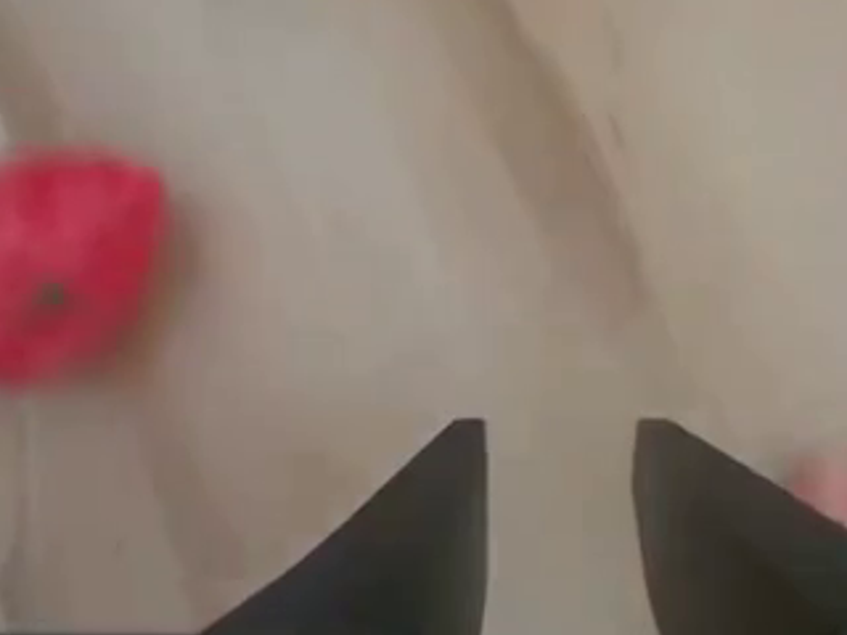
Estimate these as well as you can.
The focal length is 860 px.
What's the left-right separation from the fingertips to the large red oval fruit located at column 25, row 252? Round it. 0.11 meters to the left
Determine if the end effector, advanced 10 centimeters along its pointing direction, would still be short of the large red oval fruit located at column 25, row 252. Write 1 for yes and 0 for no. 0
